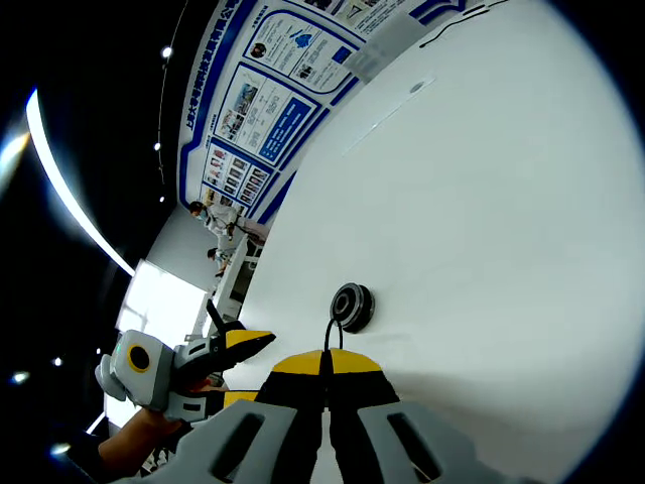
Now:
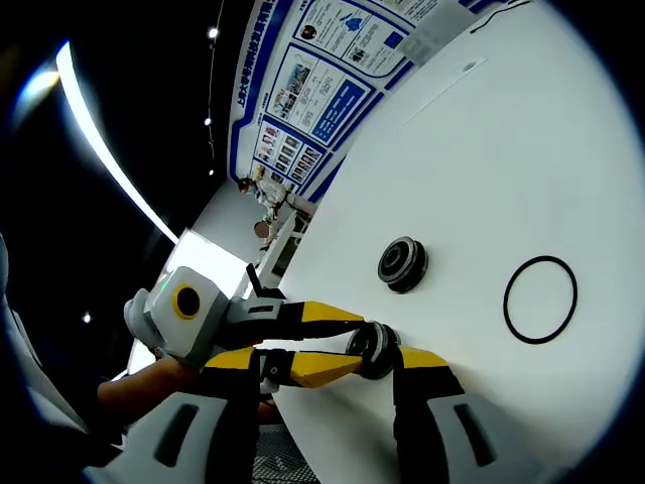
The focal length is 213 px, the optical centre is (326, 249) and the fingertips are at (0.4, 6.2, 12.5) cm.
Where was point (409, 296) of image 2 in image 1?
[362, 335]
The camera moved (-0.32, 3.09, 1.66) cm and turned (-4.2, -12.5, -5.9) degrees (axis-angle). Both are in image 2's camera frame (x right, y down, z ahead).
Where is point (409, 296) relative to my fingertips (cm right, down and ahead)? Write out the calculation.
In image 1: (362, 335)
Lens distortion: too large to triangulate
Depth by eye ≈ 15.0 cm
Right of the camera ≈ 6.3 cm
Down from the camera ≈ 3.6 cm
From the fingertips = (right, down, depth) - fingertips = (6.3, 3.6, 15.0) - (0.4, 6.2, 12.5) = (5.9, -2.6, 2.5) cm
Would the fingertips close on that exact spot? no
